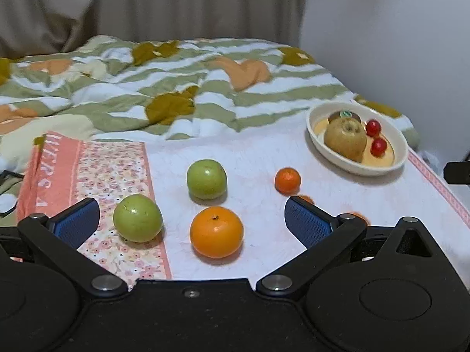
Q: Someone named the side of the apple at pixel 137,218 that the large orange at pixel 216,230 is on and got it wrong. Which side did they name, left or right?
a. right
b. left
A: b.
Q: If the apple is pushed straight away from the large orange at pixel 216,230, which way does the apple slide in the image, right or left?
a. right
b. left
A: b.
